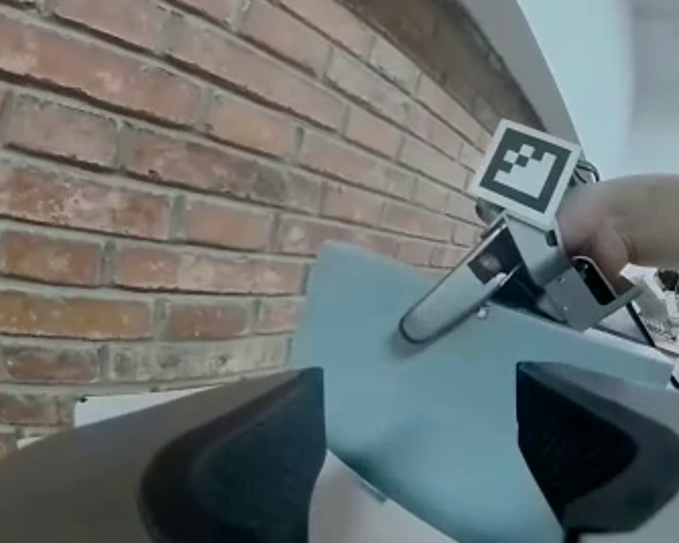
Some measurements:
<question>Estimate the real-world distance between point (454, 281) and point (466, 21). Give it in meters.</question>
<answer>0.576</answer>
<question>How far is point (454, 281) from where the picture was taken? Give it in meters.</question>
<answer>0.208</answer>
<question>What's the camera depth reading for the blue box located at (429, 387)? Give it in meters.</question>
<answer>0.233</answer>
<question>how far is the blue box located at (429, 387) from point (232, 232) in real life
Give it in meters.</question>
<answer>0.276</answer>
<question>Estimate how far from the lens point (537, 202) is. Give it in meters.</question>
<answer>0.171</answer>
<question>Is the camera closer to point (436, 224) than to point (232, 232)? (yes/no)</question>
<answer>No.</answer>
